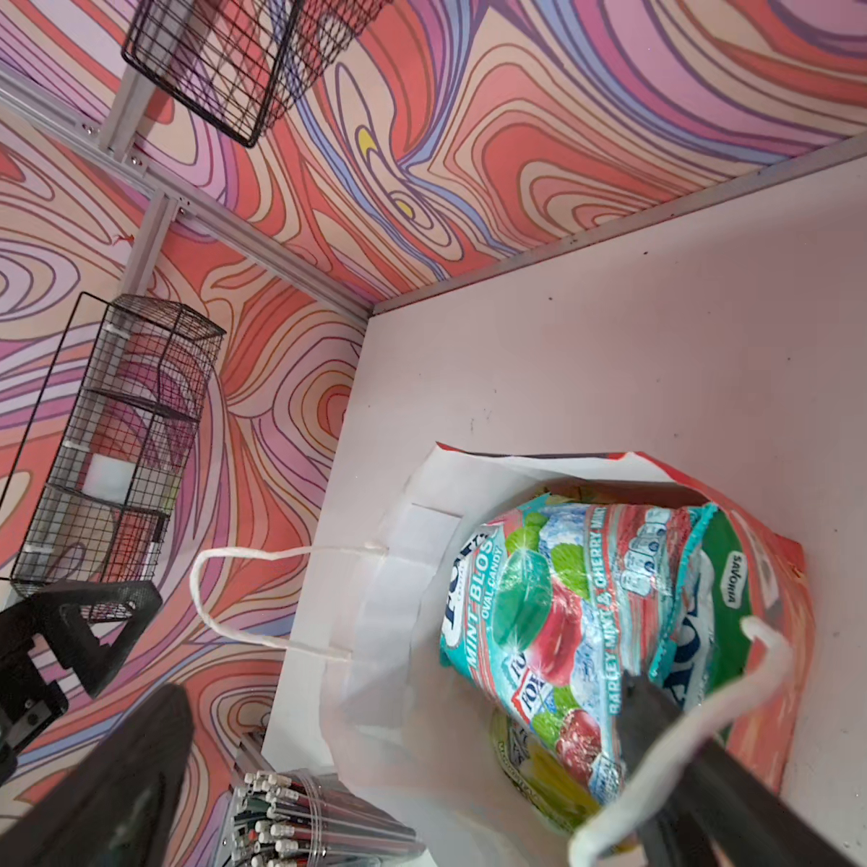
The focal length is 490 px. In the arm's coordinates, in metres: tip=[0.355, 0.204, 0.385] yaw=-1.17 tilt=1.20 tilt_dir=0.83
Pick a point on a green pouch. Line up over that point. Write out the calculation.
Green pouch: pixel (733, 586)
Where the gripper would land: (810, 731)
Gap right in the image ≈ 0.025 m (as if seen from straight overhead; perspective puts the point's pixel left of the landing spot)
Gap up in the image ≈ 0.049 m
Image right, in the arm's axes = (cos(yaw), sin(yaw)) = (cos(-1.17), sin(-1.17)) = (0.390, -0.921)
Image up, in the arm's axes = (-sin(yaw), cos(yaw)) = (0.921, 0.390)
Move = gap right * image right + gap up * image up = 0.025 * (0.390, -0.921) + 0.049 * (0.921, 0.390) = (0.055, -0.004) m
Target = tip + move = (0.355, 0.204) + (0.055, -0.004) = (0.410, 0.200) m
Distance to move = sqrt(0.055^2 + (-0.004)^2) = 0.055 m
Lined up to begin with (within 0.02 m)? 0.055 >= 0.02, so no
